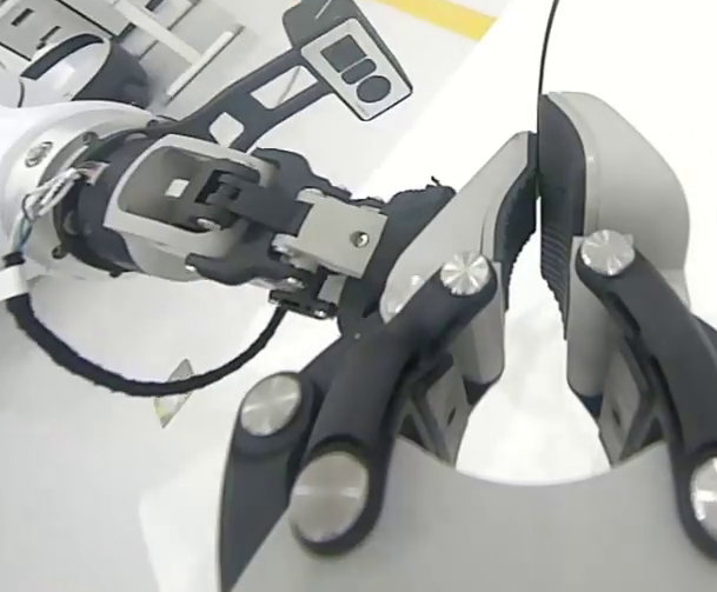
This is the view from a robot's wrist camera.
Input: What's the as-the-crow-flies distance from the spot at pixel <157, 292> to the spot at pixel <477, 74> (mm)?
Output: They're about 1897 mm apart.
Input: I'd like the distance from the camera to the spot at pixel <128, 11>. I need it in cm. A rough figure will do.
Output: It's roughly 244 cm from the lens.
